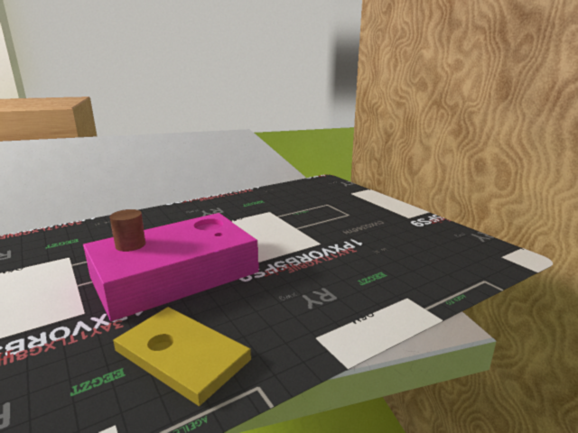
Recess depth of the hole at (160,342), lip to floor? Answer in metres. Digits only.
0.007
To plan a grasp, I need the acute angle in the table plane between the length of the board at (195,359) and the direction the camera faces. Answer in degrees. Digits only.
55
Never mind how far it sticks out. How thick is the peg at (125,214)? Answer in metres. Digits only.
0.024
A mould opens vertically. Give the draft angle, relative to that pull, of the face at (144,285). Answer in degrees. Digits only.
0
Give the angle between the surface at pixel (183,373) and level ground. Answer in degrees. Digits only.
0
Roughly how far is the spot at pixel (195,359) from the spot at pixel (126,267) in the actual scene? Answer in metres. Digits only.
0.100
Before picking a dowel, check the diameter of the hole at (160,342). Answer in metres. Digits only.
0.017
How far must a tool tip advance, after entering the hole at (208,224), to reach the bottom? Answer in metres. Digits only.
0.005
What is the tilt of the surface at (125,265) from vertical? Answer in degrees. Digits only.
90
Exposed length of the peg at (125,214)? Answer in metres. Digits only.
0.028
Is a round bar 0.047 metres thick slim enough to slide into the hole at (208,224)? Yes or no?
No.
